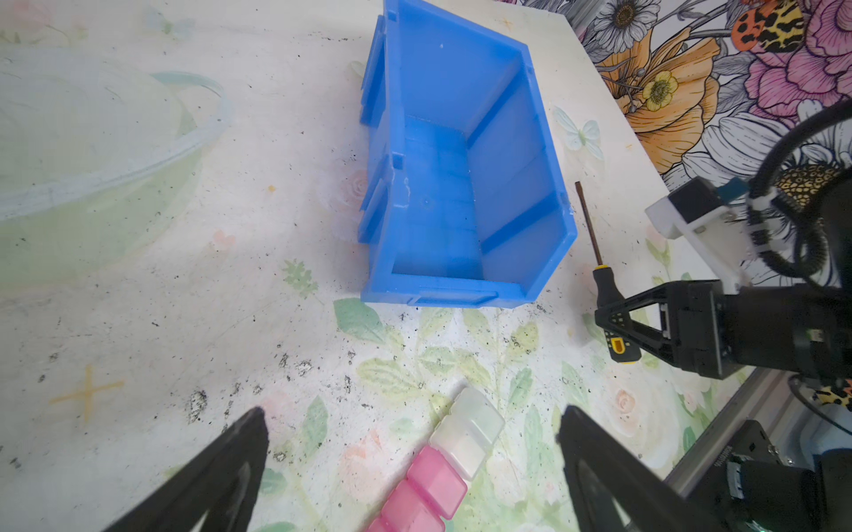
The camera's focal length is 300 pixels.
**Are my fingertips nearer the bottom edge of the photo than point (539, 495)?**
No.

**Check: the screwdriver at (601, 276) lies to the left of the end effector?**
no

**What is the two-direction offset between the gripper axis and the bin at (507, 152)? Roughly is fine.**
To center the bin at (507, 152) on the tool axis, the gripper moves 9 centimetres to the right and 4 centimetres up.

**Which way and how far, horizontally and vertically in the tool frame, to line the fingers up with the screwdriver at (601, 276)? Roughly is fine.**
You'd move 20 centimetres to the right and 7 centimetres down.

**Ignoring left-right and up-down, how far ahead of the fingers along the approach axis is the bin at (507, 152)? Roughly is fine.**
Roughly 25 centimetres ahead of the tips.

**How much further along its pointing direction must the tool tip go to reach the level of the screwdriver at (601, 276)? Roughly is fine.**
Close to 22 centimetres.

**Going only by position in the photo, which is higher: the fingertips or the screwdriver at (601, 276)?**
The screwdriver at (601, 276) is higher in the photo.

